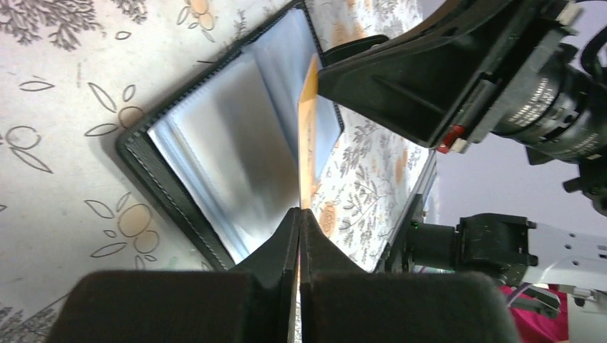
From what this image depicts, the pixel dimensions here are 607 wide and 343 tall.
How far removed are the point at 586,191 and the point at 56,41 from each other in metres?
0.31

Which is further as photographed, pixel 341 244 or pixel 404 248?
pixel 404 248

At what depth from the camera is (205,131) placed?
12.5 centimetres

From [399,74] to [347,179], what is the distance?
0.383ft

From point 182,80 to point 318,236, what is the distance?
0.09m

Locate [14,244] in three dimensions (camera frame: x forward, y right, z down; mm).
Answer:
(83, -79, 19)

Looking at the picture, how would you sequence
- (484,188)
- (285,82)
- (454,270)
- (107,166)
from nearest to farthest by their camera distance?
(107,166), (285,82), (454,270), (484,188)

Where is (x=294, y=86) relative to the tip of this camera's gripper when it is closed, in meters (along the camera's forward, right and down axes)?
(0.030, -0.004, -0.070)

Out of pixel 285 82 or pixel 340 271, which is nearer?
pixel 340 271

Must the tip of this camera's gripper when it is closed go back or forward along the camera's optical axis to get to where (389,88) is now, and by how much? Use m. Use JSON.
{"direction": "forward", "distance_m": 0.037}

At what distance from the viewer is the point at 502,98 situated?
17.3 centimetres

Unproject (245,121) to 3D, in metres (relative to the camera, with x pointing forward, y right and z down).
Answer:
(0.144, -0.028, -0.025)

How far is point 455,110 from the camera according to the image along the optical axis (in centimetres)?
18.3

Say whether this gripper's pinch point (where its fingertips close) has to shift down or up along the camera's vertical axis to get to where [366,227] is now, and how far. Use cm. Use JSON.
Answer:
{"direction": "down", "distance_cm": 3.8}

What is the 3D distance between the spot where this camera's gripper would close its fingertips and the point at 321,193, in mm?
88

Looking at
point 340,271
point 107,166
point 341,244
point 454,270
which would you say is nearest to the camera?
point 340,271

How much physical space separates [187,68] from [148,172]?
0.05 metres

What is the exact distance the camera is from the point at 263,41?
0.16m

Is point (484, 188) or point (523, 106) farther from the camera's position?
point (484, 188)

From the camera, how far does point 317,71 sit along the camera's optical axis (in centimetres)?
20.1

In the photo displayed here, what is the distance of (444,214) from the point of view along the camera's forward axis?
0.76 metres

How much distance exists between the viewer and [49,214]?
0.09 meters

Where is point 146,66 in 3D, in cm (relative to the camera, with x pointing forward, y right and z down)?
(11.3, -5.9, -4.0)

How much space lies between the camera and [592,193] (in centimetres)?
22.1

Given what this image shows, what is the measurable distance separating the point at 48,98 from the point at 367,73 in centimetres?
15.1

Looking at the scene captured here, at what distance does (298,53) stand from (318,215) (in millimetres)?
116

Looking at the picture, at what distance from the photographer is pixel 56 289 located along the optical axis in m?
0.09
